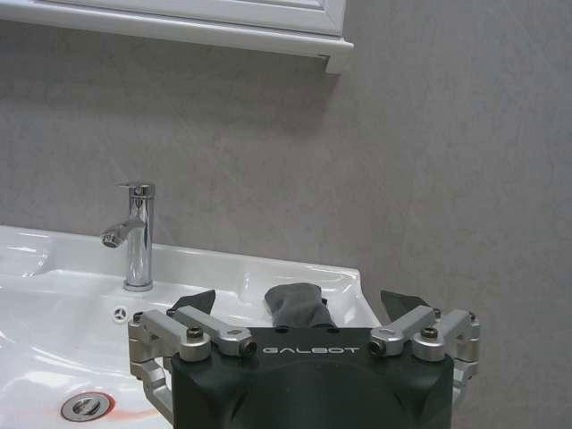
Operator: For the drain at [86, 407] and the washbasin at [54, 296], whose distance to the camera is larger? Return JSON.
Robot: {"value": "washbasin"}
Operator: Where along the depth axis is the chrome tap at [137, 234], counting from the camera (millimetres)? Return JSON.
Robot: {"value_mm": 583}
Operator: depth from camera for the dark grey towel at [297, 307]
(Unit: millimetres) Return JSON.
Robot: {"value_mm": 507}
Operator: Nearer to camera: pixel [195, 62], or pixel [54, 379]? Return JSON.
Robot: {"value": "pixel [54, 379]"}
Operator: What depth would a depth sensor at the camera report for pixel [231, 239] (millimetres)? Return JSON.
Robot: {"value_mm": 668}
